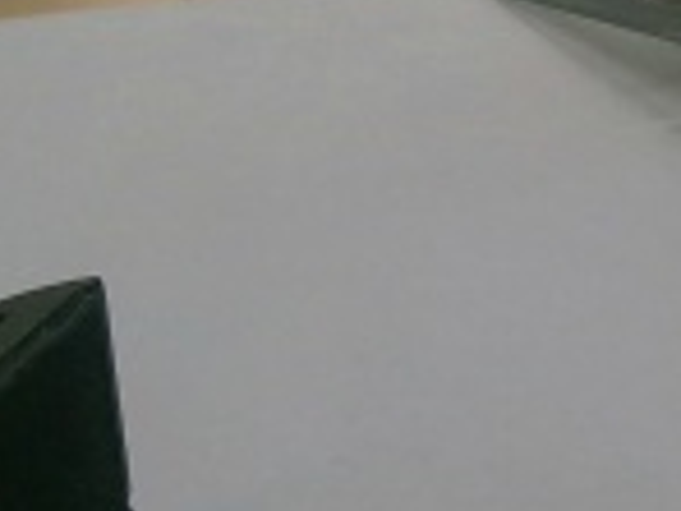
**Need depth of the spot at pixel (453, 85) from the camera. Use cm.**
33.9 cm

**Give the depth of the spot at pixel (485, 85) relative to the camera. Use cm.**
33.8 cm

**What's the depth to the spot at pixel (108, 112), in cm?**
33.3 cm

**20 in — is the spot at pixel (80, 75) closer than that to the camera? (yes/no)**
yes

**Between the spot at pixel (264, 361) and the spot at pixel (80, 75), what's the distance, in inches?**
7.1 in

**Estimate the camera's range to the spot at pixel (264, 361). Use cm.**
21.9 cm

